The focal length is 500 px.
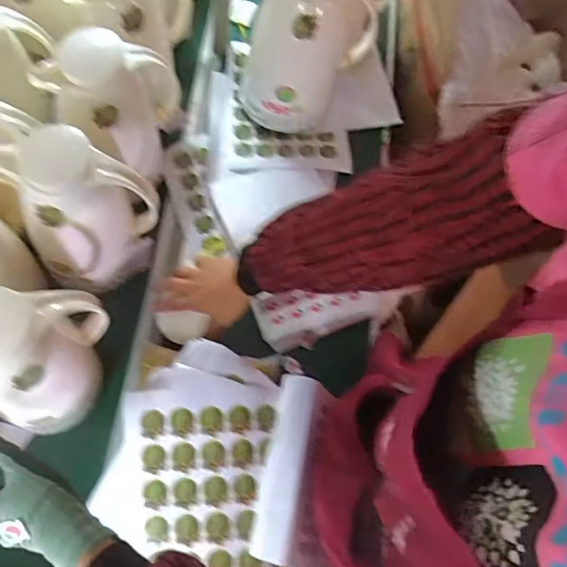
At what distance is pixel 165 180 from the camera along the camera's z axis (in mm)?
868

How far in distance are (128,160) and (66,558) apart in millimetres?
570

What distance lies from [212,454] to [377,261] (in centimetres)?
32.2

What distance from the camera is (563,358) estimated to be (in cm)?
27.5

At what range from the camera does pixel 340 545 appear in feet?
1.72

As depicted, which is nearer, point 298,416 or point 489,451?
point 489,451

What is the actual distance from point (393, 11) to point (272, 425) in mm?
790

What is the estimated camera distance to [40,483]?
38.4 centimetres

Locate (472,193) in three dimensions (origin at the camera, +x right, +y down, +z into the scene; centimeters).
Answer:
(12.4, -6.0, 38.0)

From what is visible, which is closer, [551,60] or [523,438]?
[523,438]

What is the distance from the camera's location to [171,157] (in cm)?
88.5

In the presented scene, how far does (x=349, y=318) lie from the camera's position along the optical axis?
32.50 inches

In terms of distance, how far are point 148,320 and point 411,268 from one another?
0.43m

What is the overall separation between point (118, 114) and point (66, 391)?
38.8 cm

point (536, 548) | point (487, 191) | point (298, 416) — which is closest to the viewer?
point (536, 548)

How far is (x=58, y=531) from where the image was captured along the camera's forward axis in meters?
0.37

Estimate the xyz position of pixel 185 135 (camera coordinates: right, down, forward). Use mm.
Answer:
(-184, -263, 904)

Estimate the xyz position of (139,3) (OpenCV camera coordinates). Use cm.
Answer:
(-23.2, -43.3, 79.0)

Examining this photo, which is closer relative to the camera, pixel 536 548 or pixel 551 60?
pixel 536 548

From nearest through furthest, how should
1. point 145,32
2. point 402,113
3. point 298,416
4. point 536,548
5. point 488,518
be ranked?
point 536,548, point 488,518, point 298,416, point 145,32, point 402,113

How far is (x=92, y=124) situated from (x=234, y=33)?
0.47 meters

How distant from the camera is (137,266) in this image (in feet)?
2.49

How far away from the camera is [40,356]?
20.23 inches
